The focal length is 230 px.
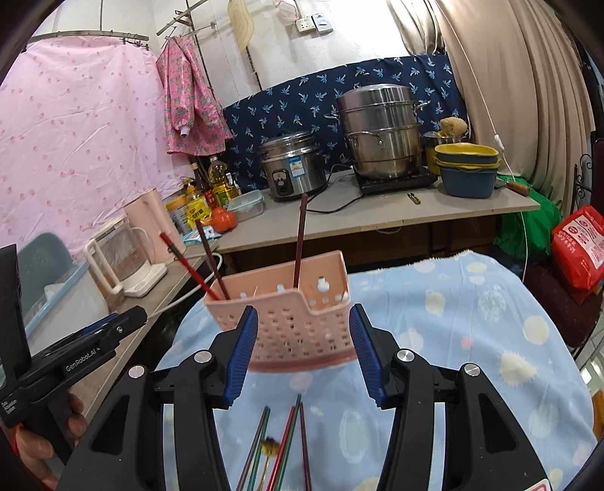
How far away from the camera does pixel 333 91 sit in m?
0.877

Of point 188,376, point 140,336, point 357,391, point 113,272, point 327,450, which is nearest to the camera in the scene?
point 188,376

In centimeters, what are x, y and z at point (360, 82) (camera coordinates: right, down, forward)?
(25.6, -77.6, 82.9)

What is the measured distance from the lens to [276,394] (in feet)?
0.949

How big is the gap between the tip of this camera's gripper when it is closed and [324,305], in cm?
20.8

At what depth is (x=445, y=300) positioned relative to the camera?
0.314 m

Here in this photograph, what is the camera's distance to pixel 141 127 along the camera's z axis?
0.789m

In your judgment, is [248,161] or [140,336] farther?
[248,161]

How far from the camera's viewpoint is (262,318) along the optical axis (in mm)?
273

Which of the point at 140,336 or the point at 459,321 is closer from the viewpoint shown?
the point at 459,321

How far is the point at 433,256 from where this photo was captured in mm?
742

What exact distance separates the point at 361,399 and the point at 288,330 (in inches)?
5.13

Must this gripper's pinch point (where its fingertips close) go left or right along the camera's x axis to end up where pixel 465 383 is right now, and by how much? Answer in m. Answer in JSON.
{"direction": "right", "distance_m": 0.053}

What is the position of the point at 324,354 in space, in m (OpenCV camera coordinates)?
(0.028, 0.139, 0.303)

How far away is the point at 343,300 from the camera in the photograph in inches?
10.48

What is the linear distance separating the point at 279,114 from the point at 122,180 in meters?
0.775

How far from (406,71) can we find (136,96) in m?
1.274

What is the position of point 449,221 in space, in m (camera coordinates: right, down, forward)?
(0.474, -0.105, 0.652)

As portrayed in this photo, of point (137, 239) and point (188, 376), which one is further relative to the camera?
point (137, 239)

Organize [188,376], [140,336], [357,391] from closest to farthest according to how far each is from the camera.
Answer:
[188,376] → [357,391] → [140,336]

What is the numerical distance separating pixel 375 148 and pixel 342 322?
0.602 metres

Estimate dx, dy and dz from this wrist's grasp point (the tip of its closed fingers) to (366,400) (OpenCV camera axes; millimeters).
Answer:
(77, 146, 113)

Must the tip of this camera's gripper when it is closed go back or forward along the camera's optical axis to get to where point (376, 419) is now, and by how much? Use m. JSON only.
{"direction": "forward", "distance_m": 0.089}

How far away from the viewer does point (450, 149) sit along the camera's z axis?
0.644 metres

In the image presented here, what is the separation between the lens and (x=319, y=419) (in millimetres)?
241

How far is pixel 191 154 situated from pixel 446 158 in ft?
3.609

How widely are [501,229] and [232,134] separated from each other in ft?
4.256
